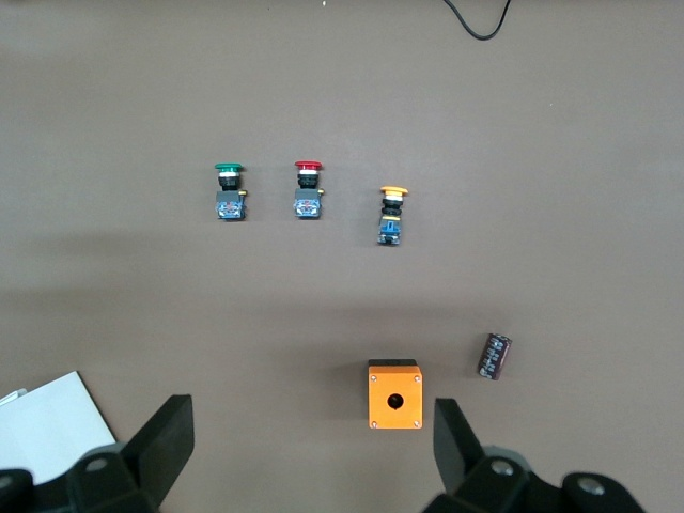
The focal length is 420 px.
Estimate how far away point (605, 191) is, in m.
0.586
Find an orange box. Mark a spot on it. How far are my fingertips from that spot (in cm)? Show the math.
Where the fingertips would meet: pixel (317, 408), depth: about 16.4 cm
Orange box: pixel (395, 379), depth: about 56.2 cm
Ahead = object depth - fingertip depth = 56.2 - 16.4 = 39.8 cm
Right of the fingertips: about 8.0 cm
Down from the fingertips: about 10.6 cm
Total distance = sqrt(ahead^2 + right^2 + down^2) = sqrt(39.8^2 + 8.0^2 + 10.6^2) = 42.0 cm
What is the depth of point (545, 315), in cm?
60.5
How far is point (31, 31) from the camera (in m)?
0.601
